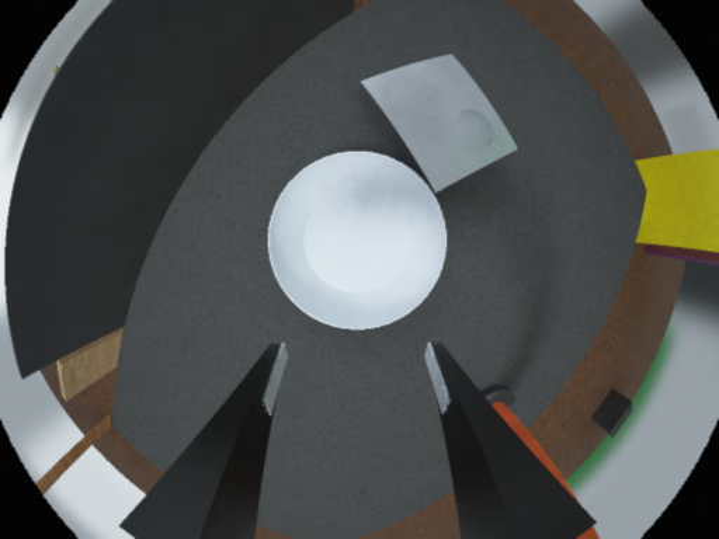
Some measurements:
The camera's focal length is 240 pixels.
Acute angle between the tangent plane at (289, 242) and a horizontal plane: 50 deg
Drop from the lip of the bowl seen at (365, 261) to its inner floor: 0.04 meters
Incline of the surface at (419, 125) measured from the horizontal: 0 deg
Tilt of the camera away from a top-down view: 8 deg
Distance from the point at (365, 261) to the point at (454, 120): 0.19 meters
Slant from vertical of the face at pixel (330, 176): 38 deg
